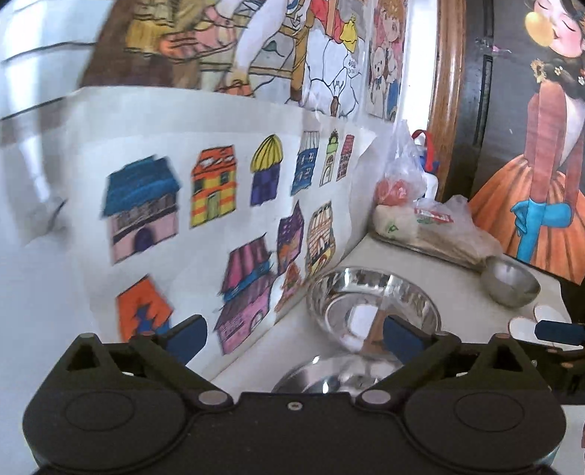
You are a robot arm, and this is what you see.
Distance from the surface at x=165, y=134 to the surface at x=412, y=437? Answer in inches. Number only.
6.1
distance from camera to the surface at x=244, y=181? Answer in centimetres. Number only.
19.5
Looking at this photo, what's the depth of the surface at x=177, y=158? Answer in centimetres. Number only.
13.9
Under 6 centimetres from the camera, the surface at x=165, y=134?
No
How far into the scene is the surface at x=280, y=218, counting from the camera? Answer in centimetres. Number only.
24.7
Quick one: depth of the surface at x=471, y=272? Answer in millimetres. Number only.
465
